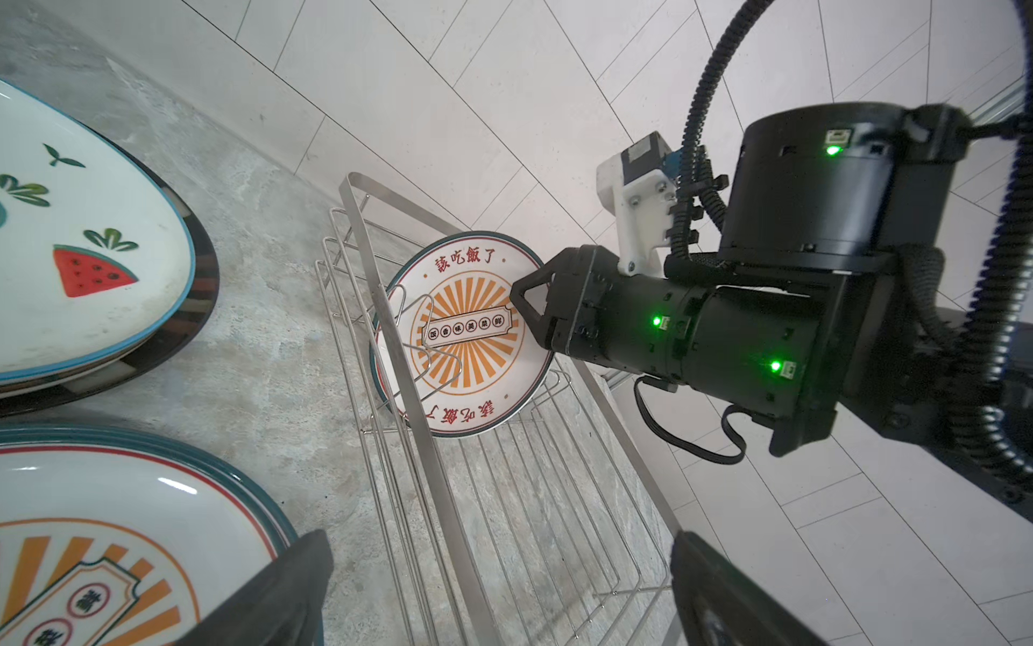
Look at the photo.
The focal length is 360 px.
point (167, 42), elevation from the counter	0.028 metres
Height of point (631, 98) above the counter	0.345 metres
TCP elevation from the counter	0.182 metres
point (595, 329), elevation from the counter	0.198 metres
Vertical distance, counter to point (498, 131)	0.193 metres
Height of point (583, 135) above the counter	0.272 metres
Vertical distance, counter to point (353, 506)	0.000 metres
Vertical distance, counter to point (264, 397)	0.000 metres
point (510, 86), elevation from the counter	0.240 metres
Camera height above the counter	0.254 metres
